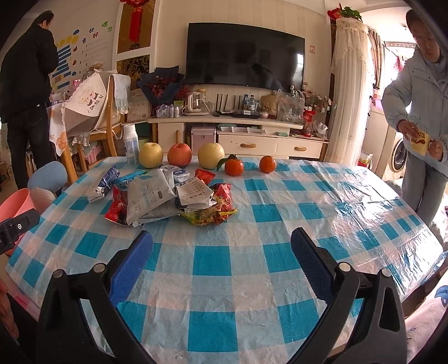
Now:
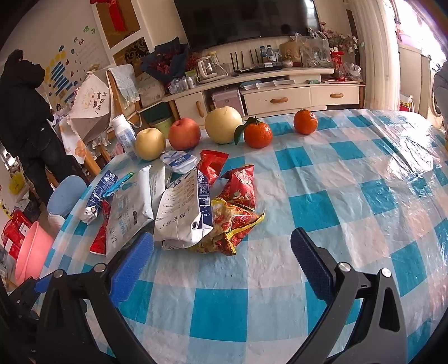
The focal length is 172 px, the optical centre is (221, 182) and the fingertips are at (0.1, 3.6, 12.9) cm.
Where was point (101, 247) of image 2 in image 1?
[114, 217]
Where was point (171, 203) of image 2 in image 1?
[184, 191]
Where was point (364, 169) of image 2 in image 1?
[303, 197]
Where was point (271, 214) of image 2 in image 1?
[240, 211]
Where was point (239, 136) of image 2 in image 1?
[221, 165]
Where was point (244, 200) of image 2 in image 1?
[224, 201]
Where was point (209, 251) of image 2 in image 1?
[207, 221]
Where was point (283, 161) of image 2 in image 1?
[249, 186]
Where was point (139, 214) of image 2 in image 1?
[164, 193]
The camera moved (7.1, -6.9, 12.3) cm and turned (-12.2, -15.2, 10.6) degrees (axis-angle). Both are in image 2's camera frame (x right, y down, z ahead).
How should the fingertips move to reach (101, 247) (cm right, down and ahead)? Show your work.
Same point in image 1: (114, 217)
Lens distortion: too large to triangulate
Depth by eye ≈ 20.0 cm
Right of the camera ≈ -18.0 cm
Down from the camera ≈ 9.7 cm
From the fingertips = (right, down, depth) − fingertips = (-18.0, 9.7, 20.0) − (0.1, 3.6, 12.9) = (-18.1, 6.1, 7.1) cm
Between the fingers? no
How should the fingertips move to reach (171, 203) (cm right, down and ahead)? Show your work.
Same point in image 1: (184, 191)
Lens distortion: small
With the camera's turn undone = (184, 191) rotated by (12.2, 15.2, -10.6) degrees = (229, 157)
Parallax in x = 229 − 171 = 58 px
Pixels from centre = 229 − 221 = 8 px
Depth = (focal length × move right − pixels from centre × move ahead) / parallax = (172 × 7.1 − 8 × 12.3) / 58 = (1221.2 − 98.4) / 58 = 1122.8 / 58 = 19.4 cm
Right of the camera ≈ -5.8 cm
Down from the camera ≈ 2.3 cm
From the fingertips = (right, down, depth) − fingertips = (-5.8, 2.3, 19.4) − (0.1, 3.6, 12.9) = (-5.9, -1.3, 6.5) cm
Between the fingers? no
